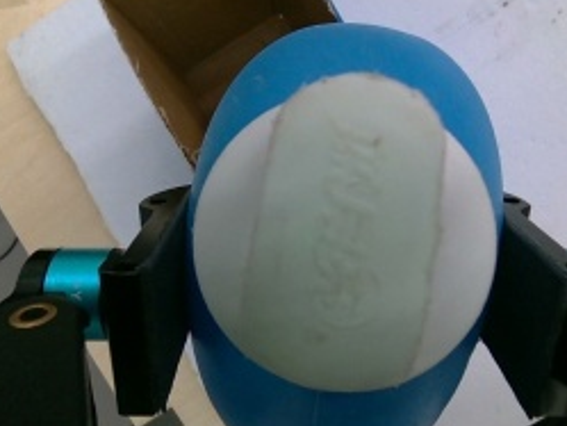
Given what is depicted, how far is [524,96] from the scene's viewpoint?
0.387 metres

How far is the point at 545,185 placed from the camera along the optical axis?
387 millimetres

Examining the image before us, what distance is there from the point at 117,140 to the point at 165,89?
153mm

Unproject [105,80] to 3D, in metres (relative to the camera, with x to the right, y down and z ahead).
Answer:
(-0.150, -0.112, 0.417)

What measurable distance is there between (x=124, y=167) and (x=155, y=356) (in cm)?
36.2

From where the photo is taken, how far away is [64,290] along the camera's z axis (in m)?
0.079

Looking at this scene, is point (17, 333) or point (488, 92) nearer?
point (17, 333)

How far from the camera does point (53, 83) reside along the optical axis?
421 millimetres

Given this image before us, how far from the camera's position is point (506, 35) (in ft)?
1.270

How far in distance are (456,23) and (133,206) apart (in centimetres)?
30.3

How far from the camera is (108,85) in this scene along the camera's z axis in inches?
16.42

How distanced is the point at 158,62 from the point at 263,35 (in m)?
0.114

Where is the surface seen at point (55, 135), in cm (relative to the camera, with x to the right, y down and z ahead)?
(-19.6, -6.7, 42.4)

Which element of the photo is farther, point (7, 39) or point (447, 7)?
point (7, 39)

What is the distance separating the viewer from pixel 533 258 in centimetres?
8.1

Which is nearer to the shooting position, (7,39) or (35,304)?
(35,304)

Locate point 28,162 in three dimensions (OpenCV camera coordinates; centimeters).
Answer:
(-22.9, -4.5, 44.2)

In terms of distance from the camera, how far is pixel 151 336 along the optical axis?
78 mm

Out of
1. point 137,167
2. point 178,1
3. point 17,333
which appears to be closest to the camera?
point 17,333

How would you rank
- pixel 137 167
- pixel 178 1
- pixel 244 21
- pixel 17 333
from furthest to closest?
pixel 137 167 > pixel 244 21 > pixel 178 1 > pixel 17 333

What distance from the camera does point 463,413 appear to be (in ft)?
1.302

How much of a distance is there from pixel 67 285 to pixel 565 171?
40.1 cm

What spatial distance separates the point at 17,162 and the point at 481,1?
1.374ft
